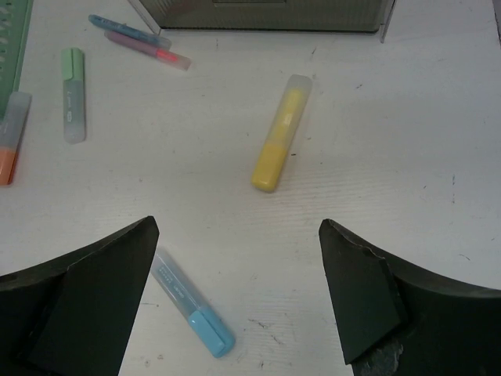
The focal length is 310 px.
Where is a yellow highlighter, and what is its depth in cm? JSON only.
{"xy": [267, 171], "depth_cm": 28.6}
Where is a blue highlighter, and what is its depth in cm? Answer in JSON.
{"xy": [200, 316], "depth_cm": 27.8}
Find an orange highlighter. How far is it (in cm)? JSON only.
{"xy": [11, 127], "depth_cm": 36.8}
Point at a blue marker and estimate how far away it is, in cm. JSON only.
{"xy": [157, 41], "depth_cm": 34.9}
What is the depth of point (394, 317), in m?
0.074
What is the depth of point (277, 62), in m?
0.319
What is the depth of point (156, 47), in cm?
34.9
